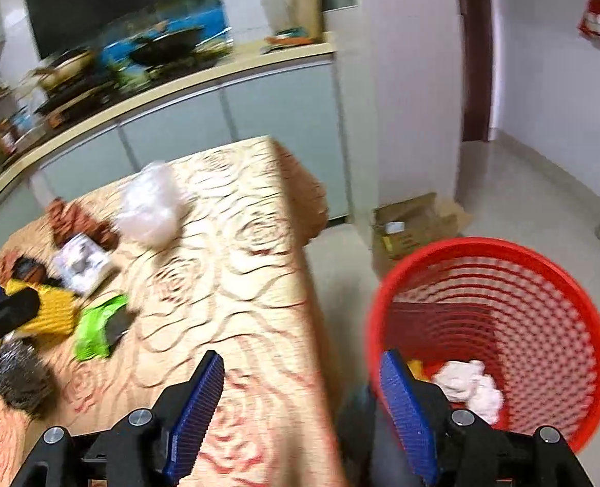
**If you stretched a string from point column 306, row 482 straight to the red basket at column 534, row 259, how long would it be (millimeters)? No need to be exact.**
256 mm

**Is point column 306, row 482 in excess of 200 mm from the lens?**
no

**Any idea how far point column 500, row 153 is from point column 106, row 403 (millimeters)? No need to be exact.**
2300 mm

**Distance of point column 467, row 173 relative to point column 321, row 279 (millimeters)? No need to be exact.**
1124 mm

